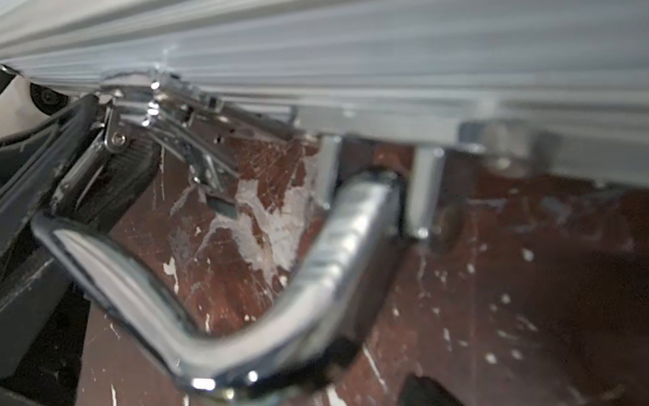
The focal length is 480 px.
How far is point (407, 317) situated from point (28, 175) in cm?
10.7

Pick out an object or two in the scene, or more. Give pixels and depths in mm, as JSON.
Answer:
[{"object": "metal latch", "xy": [116, 135], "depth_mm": 119}]

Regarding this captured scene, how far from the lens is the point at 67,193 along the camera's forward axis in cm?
11.9

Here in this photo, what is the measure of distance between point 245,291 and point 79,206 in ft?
0.264

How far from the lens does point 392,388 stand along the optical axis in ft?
0.490

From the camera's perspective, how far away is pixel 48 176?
113 millimetres

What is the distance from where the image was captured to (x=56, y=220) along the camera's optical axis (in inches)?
4.43

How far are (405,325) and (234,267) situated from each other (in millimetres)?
72

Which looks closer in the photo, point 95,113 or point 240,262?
point 95,113

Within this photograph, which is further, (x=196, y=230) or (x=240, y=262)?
(x=196, y=230)

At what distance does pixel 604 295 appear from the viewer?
0.392 feet

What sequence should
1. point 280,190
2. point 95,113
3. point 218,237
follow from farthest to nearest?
point 218,237
point 280,190
point 95,113

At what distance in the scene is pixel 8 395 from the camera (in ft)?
0.444

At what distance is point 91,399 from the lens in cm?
27.6

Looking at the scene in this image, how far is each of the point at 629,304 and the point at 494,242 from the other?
0.082ft

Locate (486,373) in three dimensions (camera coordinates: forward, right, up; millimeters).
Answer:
(134, 34, -35)

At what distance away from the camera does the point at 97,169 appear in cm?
12.1

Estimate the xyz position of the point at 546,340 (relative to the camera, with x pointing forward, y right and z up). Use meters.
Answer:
(0.126, 0.043, -0.025)
